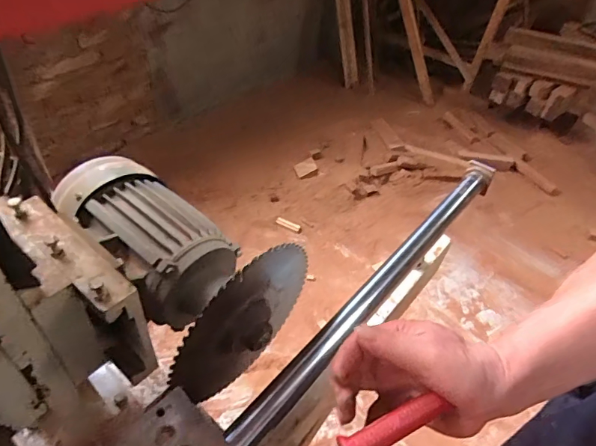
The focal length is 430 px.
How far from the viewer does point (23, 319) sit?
445mm

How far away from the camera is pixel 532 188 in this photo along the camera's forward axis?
74.32 inches

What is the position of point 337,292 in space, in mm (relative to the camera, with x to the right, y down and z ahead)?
(135, 239, 1490)

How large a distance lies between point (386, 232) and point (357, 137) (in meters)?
0.587

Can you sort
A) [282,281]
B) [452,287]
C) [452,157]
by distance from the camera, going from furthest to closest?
[452,157]
[452,287]
[282,281]

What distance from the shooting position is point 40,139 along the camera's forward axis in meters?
1.643

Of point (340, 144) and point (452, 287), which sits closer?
point (452, 287)

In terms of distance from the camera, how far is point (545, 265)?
1.639 meters

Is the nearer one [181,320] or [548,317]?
[548,317]

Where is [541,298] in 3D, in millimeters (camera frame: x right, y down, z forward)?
(856, 264, 1520)

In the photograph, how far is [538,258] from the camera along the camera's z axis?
1669mm

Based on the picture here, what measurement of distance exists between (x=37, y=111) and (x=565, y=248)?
2046mm

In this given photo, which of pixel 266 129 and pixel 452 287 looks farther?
pixel 266 129

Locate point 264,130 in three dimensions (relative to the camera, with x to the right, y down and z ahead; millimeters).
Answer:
(-159, -441, 2062)

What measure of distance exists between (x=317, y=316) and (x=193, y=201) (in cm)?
68.7

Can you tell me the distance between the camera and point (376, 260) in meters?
1.581

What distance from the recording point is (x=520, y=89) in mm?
2012

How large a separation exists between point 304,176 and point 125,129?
813 mm

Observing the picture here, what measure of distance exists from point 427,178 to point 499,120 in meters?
0.556

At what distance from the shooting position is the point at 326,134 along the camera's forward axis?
6.713 ft

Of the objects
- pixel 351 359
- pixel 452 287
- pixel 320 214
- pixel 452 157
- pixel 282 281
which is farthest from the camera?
pixel 452 157

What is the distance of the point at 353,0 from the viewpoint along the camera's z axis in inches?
84.28

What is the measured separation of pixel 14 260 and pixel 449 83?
226.5cm
